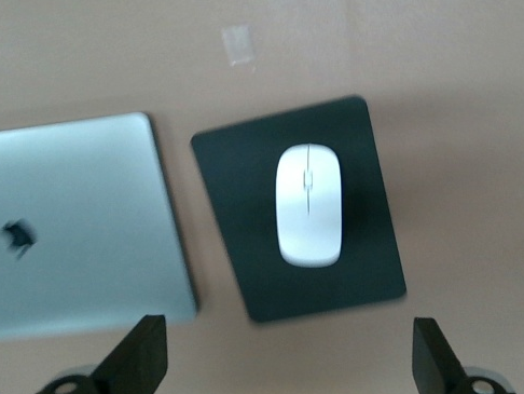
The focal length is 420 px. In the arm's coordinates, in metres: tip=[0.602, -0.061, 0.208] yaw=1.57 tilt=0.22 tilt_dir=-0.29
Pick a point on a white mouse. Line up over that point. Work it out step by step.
White mouse: at (307, 175)
Going straight down, the gripper lands at: (320, 167)
Error right in the image: about -0.011 m
Error up in the image: about -0.007 m
Image right, in the arm's axes = (cos(yaw), sin(yaw)) = (cos(1.57), sin(1.57)) = (0.001, 1.000)
Image up, in the arm's axes = (-sin(yaw), cos(yaw)) = (-1.000, 0.001)
Move = error right * image right + error up * image up = -0.011 * (0.001, 1.000) + (-0.007) * (-1.000, 0.001) = (0.007, -0.011) m
Target = tip + move = (0.602, -0.061) + (0.007, -0.011) = (0.609, -0.072) m
Distance to move = sqrt(0.007^2 + (-0.011)^2) = 0.013 m
Lined up before the move (within 0.02 m)? 0.013 < 0.02, so yes
